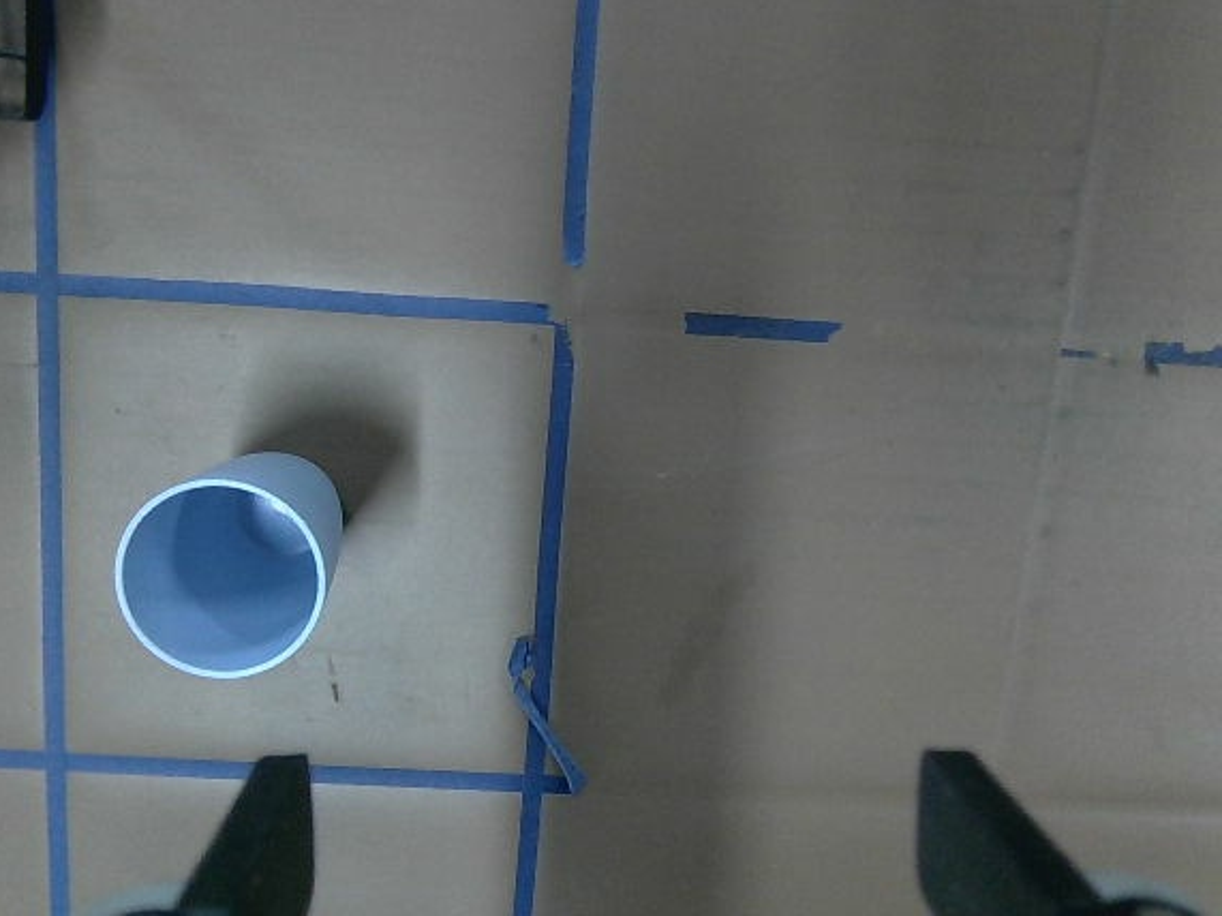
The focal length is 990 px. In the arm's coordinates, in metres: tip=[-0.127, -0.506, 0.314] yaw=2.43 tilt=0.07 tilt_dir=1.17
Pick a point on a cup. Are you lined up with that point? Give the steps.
Cup: at (225, 561)
Where the gripper would land: (555, 415)
Offset right in the image ≈ -0.151 m
Offset up in the image ≈ -0.062 m
Image right, in the arm's axes = (cos(yaw), sin(yaw)) = (cos(2.43), sin(2.43)) = (-0.757, 0.653)
Image up, in the arm's axes = (-sin(yaw), cos(yaw)) = (-0.653, -0.757)
Move = offset right * image right + offset up * image up = -0.151 * (-0.757, 0.653) + (-0.062) * (-0.653, -0.757) = (0.155, -0.052) m
Target = tip + move = (-0.127, -0.506) + (0.155, -0.052) = (0.028, -0.558) m
Distance to move = sqrt(0.155^2 + (-0.052)^2) = 0.163 m
Lined up (within 0.02 m)? 0.163 >= 0.02, so no
